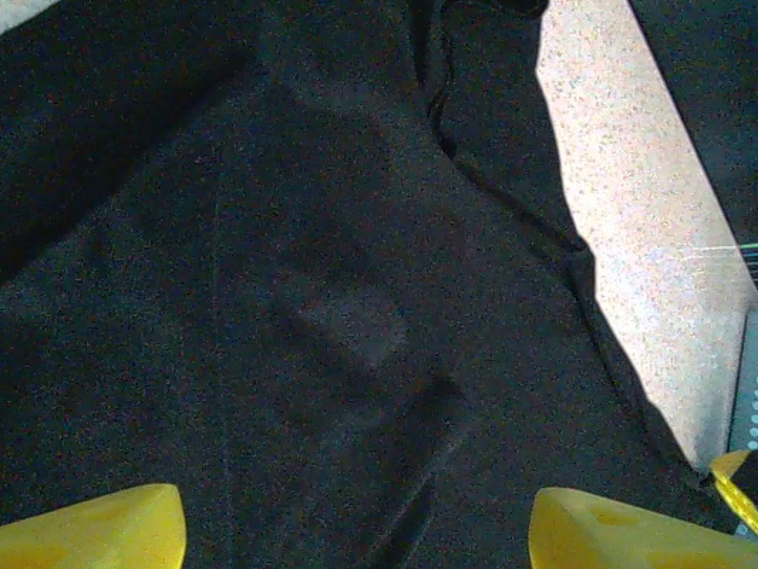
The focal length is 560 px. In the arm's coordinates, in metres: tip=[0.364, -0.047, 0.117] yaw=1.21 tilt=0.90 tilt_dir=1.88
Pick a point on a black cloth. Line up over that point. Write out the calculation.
Black cloth: at (239, 245)
Where the gripper would land: (127, 435)
Offset right in the image ~ 0.038 m
Offset up in the image ~ 0.060 m
Image right, in the arm's axes = (cos(yaw), sin(yaw)) = (cos(1.21), sin(1.21)) = (0.353, 0.936)
Image up, in the arm's axes = (-sin(yaw), cos(yaw)) = (-0.936, 0.353)
Move = offset right * image right + offset up * image up = 0.038 * (0.353, 0.936) + 0.060 * (-0.936, 0.353) = (-0.043, 0.057) m
Target = tip + move = (0.364, -0.047) + (-0.043, 0.057) = (0.321, 0.010) m
Length of the move = sqrt((-0.043)**2 + 0.057**2) = 0.071 m
Lined up to begin with (within 0.02 m)? 0.071 >= 0.02, so no
